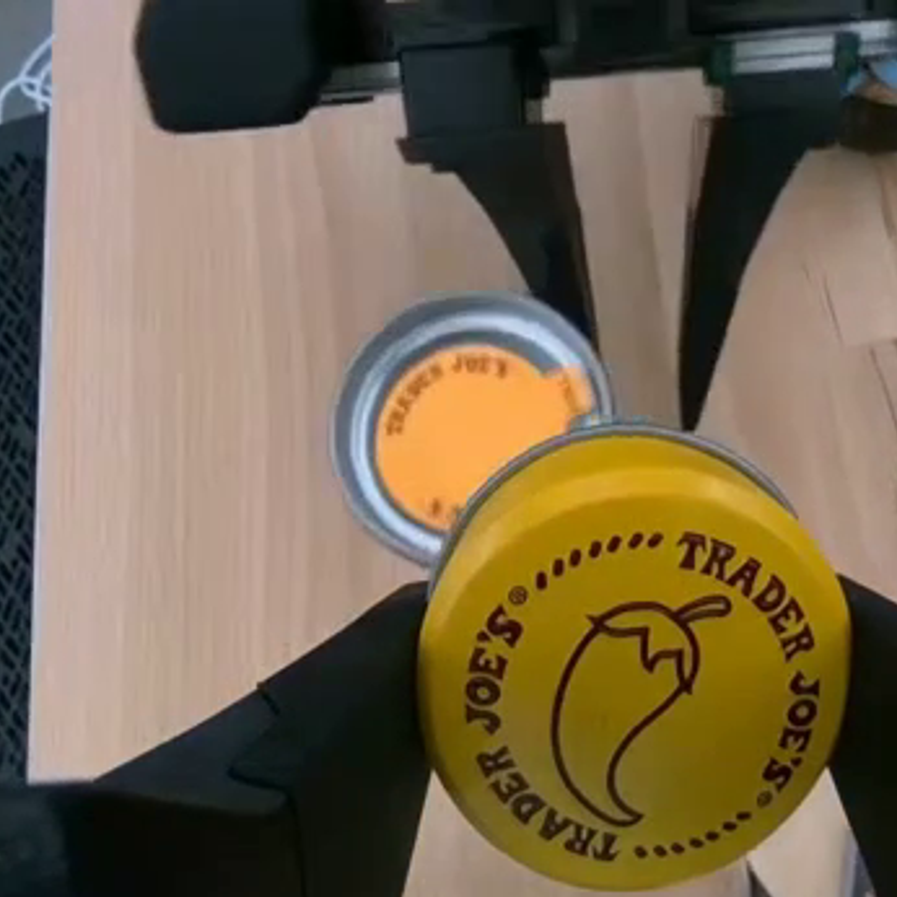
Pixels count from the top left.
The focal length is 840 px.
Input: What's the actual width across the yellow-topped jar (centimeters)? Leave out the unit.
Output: 4.6
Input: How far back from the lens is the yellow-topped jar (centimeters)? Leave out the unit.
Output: 8.7
